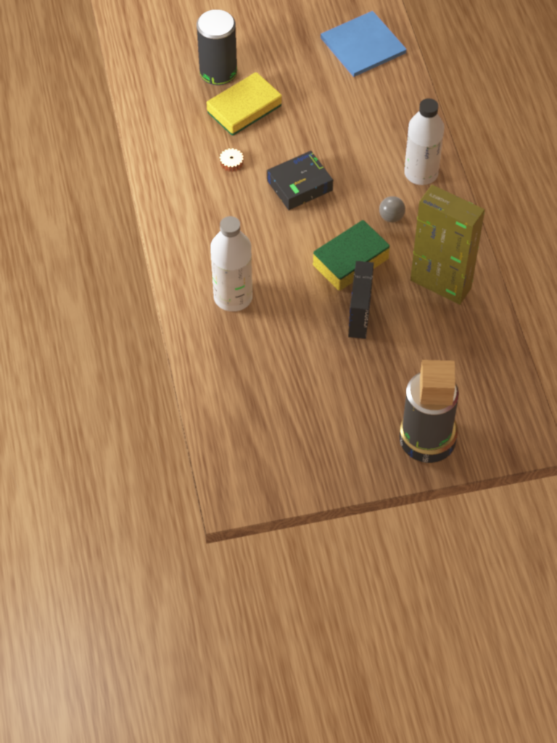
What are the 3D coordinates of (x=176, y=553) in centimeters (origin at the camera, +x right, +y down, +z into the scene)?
(-20.8, 37.2, 325.1)

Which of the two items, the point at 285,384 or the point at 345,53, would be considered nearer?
the point at 285,384

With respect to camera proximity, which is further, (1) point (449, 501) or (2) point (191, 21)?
(1) point (449, 501)

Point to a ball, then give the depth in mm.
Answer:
[392, 209], 2569 mm

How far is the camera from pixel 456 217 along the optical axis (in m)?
2.35

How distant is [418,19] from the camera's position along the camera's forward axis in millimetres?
4063

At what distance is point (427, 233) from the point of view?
241.9 cm

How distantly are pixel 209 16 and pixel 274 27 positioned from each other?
0.19 m

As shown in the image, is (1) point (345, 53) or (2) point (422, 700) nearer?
(1) point (345, 53)

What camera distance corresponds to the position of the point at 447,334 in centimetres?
248.4

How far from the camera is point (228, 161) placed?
2.65m

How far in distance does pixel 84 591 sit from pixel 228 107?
106.9 centimetres

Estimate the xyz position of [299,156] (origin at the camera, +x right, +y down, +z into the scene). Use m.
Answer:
(0.035, -0.356, 2.641)

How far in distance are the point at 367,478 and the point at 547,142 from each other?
5.687 feet

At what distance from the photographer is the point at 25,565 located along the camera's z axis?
10.623 feet

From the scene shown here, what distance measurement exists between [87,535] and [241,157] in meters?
0.98

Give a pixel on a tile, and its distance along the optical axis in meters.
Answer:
(362, 43), 2.805 meters

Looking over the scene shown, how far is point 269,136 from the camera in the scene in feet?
8.87

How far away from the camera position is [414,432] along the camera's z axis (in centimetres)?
230.0
